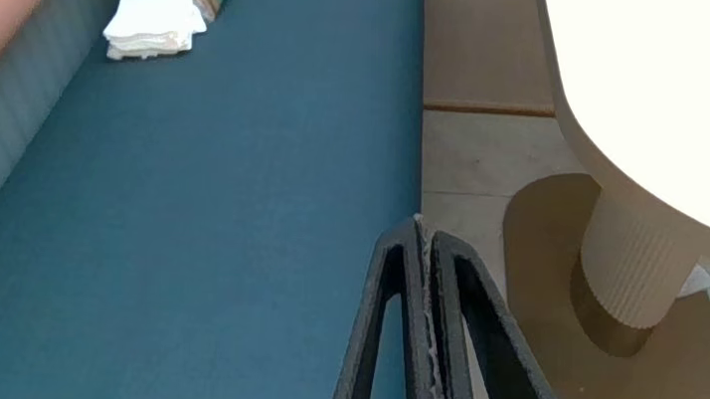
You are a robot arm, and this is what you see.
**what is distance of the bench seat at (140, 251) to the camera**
~731 millimeters

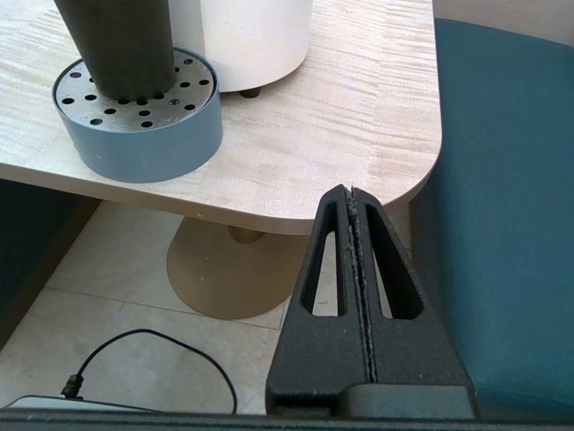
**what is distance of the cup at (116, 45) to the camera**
~264 millimeters

